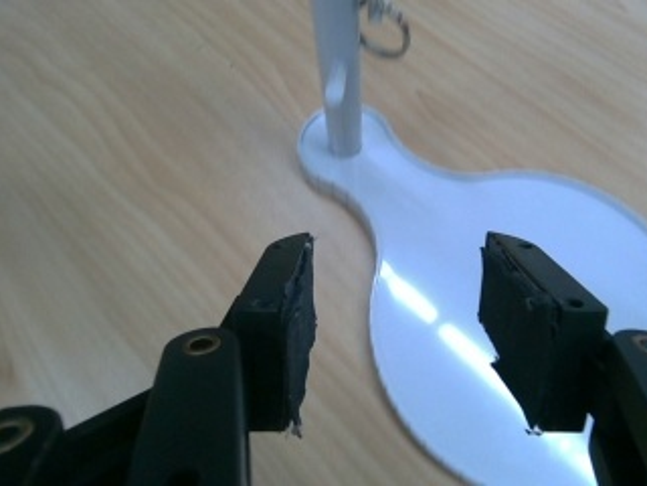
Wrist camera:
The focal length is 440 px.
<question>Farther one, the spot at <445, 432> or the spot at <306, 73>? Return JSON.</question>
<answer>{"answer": "spot at <306, 73>"}</answer>
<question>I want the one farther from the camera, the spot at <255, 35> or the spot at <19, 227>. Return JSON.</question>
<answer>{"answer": "spot at <255, 35>"}</answer>
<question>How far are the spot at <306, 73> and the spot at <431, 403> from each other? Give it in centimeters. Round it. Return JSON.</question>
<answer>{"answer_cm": 23}</answer>
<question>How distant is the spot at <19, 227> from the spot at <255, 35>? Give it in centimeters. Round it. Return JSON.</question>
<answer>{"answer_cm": 20}</answer>
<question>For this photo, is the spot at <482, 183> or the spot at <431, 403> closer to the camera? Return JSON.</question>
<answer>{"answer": "spot at <431, 403>"}</answer>
